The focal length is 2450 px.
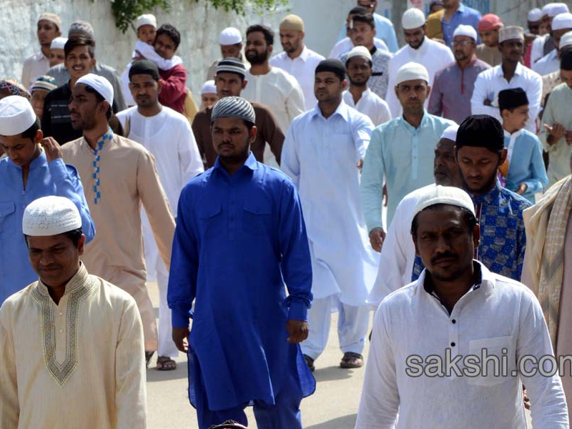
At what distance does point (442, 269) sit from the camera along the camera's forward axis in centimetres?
801

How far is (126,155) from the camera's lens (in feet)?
49.0

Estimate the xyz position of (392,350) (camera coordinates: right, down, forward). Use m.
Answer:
(0.35, 0.45, 8.08)

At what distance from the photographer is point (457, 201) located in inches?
322

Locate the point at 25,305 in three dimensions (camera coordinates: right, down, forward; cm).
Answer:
(-103, 36, 970)

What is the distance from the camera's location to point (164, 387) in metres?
16.7

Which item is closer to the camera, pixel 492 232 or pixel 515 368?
pixel 515 368

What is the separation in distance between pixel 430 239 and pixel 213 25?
28.5 metres

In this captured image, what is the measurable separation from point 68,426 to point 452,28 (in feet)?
78.9

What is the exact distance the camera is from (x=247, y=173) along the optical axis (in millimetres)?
12291

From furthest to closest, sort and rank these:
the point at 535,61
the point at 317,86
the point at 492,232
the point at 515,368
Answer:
the point at 535,61
the point at 317,86
the point at 492,232
the point at 515,368

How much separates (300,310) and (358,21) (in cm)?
1525

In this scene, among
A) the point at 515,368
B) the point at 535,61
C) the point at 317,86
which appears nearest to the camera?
the point at 515,368

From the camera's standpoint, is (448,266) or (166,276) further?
(166,276)

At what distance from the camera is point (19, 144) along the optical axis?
506 inches

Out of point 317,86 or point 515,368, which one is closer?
point 515,368

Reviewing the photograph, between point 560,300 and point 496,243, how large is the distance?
20.2 inches

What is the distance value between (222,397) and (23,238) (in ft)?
4.90

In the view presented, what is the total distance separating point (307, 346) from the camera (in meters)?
17.7

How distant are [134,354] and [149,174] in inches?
214

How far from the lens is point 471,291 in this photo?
7.94 meters

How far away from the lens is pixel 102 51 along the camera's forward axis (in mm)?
31830

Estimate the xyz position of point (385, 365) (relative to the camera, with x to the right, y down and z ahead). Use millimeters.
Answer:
(331, 500, 8131)
